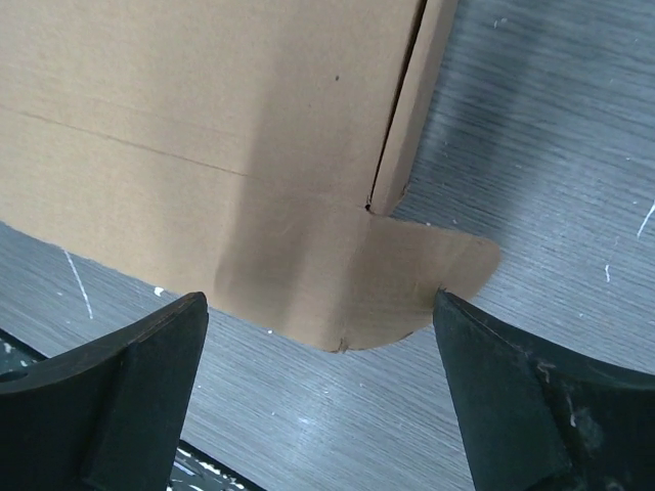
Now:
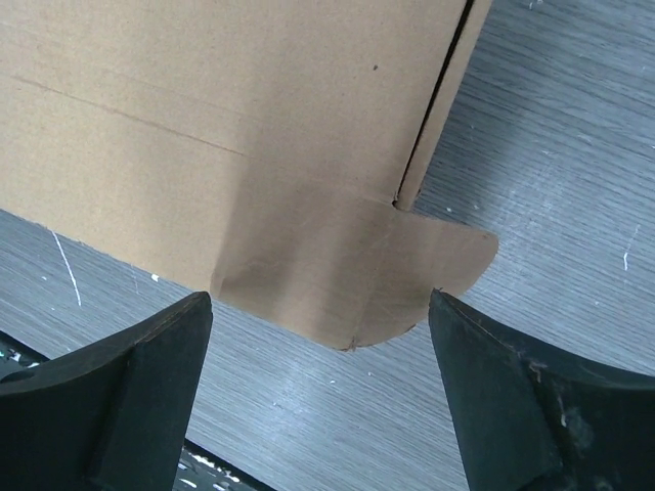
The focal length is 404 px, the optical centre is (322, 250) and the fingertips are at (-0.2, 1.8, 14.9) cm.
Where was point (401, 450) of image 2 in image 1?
[396, 461]
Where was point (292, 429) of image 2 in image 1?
[290, 438]
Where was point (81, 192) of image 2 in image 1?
[86, 214]
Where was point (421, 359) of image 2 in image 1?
[409, 371]
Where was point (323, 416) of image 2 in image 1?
[320, 426]
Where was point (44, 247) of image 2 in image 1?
[58, 264]
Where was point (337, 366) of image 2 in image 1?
[329, 377]
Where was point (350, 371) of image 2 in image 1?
[342, 382]
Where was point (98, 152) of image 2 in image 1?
[97, 176]
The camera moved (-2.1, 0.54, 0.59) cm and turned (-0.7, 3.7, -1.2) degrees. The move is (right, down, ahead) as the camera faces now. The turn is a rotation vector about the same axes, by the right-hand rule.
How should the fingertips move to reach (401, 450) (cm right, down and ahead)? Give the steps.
In image 1: (396, 461)
Lens distortion: small
Without the rotation = (396, 461) rotated by (0.7, -3.7, 1.2) degrees = (365, 454)
Shift in x = 365 - 401 = -36 px
Pixels from centre = 365 - 322 = 43 px
Depth = (focal length · move right - pixels from centre · move ahead) / shift = (404 · (-2.1) - 43 · 0.59) / (-36) = (-848.4 - 25.37) / (-36) = -873.77 / (-36) = 24.3 cm
Right of the camera = (x - centre x) · depth / focal length = (401 - 322) · 24.3 / 404 = 4.8 cm
Down from the camera = (y - centre y) · depth / focal length = (450 - 250) · 24.3 / 404 = 12.0 cm
From the fingertips = (right, down, depth) - fingertips = (4.8, 12.0, 24.3) - (-0.2, 1.8, 14.9) = (5.0, 10.2, 9.4) cm
If I closed now, would that point be between the fingertips? no
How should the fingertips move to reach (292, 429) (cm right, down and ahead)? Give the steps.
In image 1: (290, 438)
Lens distortion: small
Without the rotation = (290, 438) rotated by (0.7, -3.7, 1.2) degrees = (260, 432)
Shift in x = 260 - 292 = -32 px
Pixels from centre = 260 - 322 = -62 px
Depth = (focal length · move right - pixels from centre · move ahead) / shift = (404 · (-2.1) - (-62) · 0.59) / (-32) = (-848.4 - (-36.58)) / (-32) = -811.82 / (-32) = 25.4 cm
Right of the camera = (x - centre x) · depth / focal length = (292 - 322) · 25.4 / 404 = -1.9 cm
Down from the camera = (y - centre y) · depth / focal length = (429 - 250) · 25.4 / 404 = 11.3 cm
From the fingertips = (right, down, depth) - fingertips = (-1.9, 11.3, 25.4) - (-0.2, 1.8, 14.9) = (-1.7, 9.5, 10.5) cm
If I closed now, would that point be between the fingertips? no
